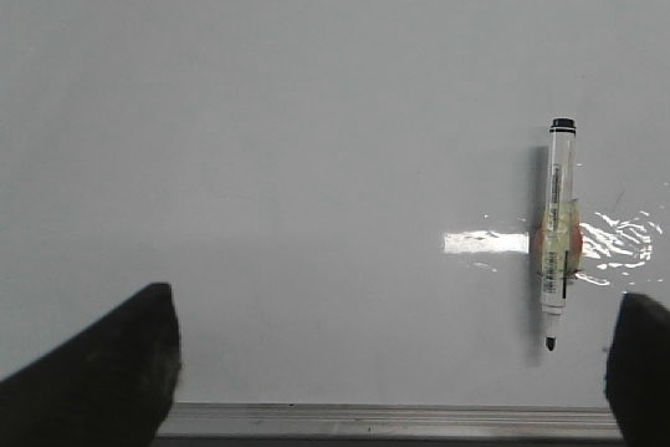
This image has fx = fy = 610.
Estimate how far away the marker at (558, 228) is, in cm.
36.1
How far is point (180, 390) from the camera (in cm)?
37.6
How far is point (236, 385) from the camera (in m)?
0.38
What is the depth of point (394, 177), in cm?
39.5
